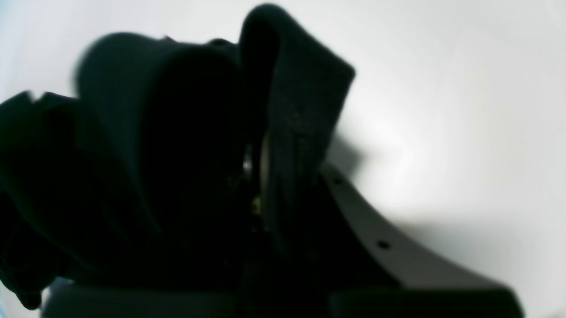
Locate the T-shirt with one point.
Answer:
(177, 133)

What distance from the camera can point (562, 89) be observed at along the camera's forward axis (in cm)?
15.9
